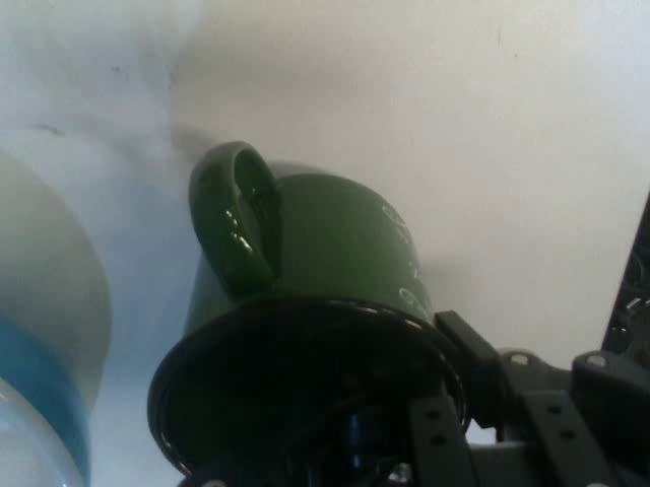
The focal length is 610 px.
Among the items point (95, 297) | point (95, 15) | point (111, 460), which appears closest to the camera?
point (95, 15)

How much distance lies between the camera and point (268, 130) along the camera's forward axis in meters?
0.23

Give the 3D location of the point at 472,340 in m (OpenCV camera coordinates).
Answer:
(0.038, 0.025, 0.160)

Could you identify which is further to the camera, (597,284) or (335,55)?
(597,284)

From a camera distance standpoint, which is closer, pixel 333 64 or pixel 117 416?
pixel 333 64

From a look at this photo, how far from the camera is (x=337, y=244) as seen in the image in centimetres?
16.4

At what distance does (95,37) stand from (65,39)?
0.01m

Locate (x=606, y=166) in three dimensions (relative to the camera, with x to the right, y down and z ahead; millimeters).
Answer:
(111, -30, 244)

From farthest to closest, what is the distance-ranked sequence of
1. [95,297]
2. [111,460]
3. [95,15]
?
[111,460] → [95,297] → [95,15]

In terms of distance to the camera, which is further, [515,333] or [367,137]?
[515,333]

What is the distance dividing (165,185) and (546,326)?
0.17m

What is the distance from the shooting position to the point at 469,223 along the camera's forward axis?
0.25 metres

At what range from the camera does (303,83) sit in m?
0.23

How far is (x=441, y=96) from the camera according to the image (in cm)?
23.2

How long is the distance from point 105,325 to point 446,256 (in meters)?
0.15

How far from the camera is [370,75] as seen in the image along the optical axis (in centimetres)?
22.8

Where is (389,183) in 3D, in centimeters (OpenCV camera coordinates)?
(2.5, -2.4, 24.3)

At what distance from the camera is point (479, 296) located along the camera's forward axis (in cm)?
26.3

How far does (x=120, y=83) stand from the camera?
0.23m

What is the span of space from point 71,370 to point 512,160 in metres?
0.20

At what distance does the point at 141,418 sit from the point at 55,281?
0.241 ft

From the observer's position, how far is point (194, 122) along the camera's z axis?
9.13 inches

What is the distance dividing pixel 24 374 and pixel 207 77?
123 millimetres
